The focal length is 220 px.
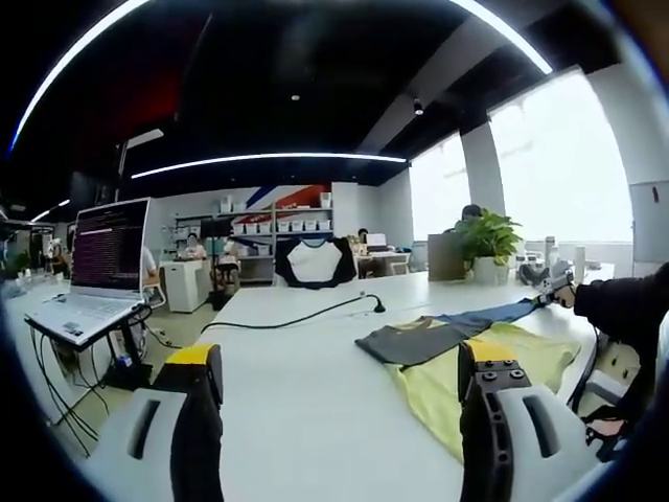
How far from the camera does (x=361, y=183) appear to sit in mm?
5809

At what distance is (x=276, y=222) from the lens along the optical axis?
202.65 inches

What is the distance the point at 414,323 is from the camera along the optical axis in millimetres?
533

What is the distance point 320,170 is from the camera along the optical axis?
205.31 inches

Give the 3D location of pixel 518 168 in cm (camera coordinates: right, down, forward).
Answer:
(218.4, -97.5, 191.5)

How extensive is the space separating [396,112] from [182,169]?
4691 mm

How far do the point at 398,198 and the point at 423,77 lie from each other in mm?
3362

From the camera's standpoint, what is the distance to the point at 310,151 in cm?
419.7

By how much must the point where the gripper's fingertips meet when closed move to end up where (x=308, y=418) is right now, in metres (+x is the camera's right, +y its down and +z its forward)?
(-0.041, 0.176, 0.099)

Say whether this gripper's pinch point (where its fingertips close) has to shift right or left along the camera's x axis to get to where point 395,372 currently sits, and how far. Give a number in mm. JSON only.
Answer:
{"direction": "right", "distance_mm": 92}

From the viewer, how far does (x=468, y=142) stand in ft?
8.67

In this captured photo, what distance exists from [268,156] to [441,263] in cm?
353.7

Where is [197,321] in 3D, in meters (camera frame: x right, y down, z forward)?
(-1.970, 0.999, 2.387)

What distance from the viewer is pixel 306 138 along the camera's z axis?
366.2 cm

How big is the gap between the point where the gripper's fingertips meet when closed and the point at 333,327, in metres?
0.47

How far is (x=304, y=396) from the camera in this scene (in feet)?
0.90

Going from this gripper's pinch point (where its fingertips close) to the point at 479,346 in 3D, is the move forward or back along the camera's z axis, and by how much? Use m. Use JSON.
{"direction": "back", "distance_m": 0.036}

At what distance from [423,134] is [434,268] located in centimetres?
323.7

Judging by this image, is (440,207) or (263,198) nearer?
(440,207)

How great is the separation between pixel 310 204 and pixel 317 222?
55.1cm

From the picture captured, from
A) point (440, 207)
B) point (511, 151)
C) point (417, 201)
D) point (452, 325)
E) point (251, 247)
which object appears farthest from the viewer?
point (251, 247)

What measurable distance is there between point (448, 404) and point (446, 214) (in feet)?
12.35

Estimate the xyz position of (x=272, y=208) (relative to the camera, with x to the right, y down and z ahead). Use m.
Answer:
(-1.721, -0.973, 5.178)

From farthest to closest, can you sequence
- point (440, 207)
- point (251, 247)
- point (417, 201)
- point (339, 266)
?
point (251, 247) → point (417, 201) → point (440, 207) → point (339, 266)

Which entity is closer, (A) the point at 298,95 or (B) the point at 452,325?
(B) the point at 452,325

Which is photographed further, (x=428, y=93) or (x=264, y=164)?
(x=264, y=164)

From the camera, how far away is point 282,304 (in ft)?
2.64
